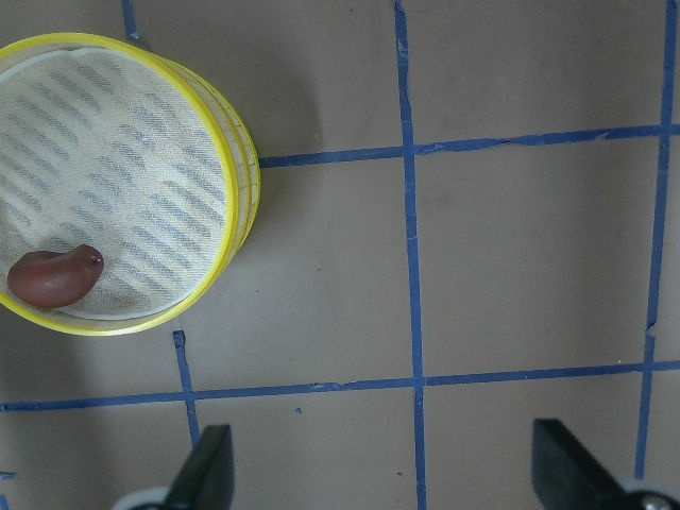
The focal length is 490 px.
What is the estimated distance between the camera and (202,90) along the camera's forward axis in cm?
36.9

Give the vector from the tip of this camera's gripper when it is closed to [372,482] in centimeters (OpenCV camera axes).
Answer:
(2.2, 19.5, 38.7)

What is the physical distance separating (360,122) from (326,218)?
9.5cm

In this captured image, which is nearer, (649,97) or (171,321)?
(649,97)

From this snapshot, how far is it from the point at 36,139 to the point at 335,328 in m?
0.31

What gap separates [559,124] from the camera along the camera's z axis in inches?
17.58

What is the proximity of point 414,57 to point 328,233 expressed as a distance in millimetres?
177

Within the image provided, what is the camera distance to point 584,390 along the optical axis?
1.685 ft

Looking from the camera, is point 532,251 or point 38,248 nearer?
point 38,248

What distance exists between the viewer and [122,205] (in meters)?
0.39

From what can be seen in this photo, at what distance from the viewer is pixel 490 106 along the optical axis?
0.45 metres

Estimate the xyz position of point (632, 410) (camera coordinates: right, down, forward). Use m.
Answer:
(0.306, 0.164, 0.518)

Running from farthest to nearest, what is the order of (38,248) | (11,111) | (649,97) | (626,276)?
(626,276) → (649,97) → (38,248) → (11,111)

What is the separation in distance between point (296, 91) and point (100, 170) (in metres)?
0.18

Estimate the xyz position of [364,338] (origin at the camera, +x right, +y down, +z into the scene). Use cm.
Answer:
(2.3, 8.5, 50.6)

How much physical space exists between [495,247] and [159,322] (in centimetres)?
31.1

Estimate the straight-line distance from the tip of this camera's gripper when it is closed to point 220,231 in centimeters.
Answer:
27.2

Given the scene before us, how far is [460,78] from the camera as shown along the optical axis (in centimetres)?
44.1

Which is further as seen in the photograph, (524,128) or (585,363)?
(585,363)

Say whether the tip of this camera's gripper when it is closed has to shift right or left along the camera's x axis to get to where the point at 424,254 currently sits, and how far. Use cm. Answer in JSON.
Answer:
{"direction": "right", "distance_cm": 6.9}

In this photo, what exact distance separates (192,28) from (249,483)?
472 millimetres

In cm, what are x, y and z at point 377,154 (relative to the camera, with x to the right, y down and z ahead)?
(3.3, -9.4, 46.1)

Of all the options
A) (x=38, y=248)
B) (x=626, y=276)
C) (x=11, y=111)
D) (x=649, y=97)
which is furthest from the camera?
(x=626, y=276)

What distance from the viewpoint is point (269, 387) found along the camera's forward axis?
0.52 metres

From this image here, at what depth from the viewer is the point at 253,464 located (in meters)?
0.55

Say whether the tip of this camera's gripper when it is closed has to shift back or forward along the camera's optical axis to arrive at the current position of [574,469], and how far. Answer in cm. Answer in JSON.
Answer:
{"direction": "back", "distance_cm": 4.2}

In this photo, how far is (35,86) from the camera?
367 millimetres
